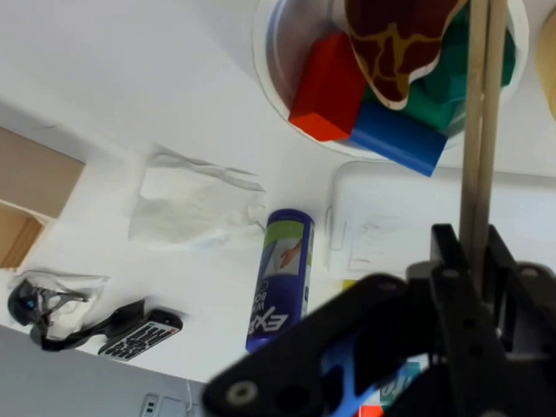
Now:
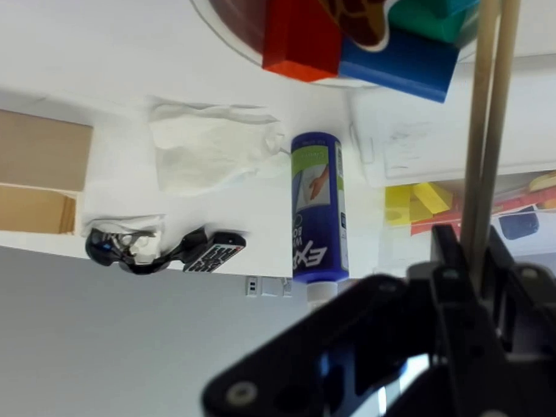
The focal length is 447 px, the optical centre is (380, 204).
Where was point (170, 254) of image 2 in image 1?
[93, 328]
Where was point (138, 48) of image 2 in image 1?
[167, 97]
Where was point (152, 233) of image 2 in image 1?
[86, 297]
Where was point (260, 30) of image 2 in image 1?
[292, 90]
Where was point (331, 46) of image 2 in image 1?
[349, 112]
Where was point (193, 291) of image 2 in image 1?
[80, 403]
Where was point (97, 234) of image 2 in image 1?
[27, 287]
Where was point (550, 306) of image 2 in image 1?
on the gripper
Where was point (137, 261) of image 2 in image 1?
[50, 334]
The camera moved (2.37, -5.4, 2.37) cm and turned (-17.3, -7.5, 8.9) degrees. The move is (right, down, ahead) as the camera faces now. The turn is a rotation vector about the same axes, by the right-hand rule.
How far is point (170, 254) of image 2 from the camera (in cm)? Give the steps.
Same point in image 1: (93, 328)
Lens distortion: small
With the camera's turn undone = (93, 328) rotated by (17.3, 7.5, -8.9) degrees = (190, 220)
Parallax in y = 220 - 254 = -34 px
Pixels from centre = 220 - 204 = 16 px
Depth = (focal length * move down - pixels from centre * move ahead) / parallax = (447 * (-5.4) - 16 * 2.37) / (-34) = (-2413.8 - 37.92) / (-34) = -2451.72 / (-34) = 72.1 cm
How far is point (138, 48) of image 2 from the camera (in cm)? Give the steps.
Same point in image 1: (167, 97)
Lens distortion: small
With the camera's turn undone = (167, 97) rotated by (17.3, 7.5, -8.9) degrees = (190, -16)
Parallax in y = -16 - 48 = -64 px
Pixels from centre = -16 - 204 = -220 px
Depth = (focal length * move down - pixels from centre * move ahead) / parallax = (447 * (-5.4) - (-220) * 2.37) / (-64) = (-2413.8 - (-521.4)) / (-64) = -1892.4 / (-64) = 29.6 cm
